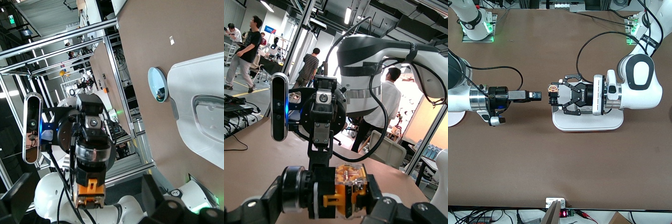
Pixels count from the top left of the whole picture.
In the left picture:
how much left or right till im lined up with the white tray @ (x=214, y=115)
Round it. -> 23 cm to the right
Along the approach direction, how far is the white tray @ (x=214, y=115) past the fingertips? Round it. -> 19 cm
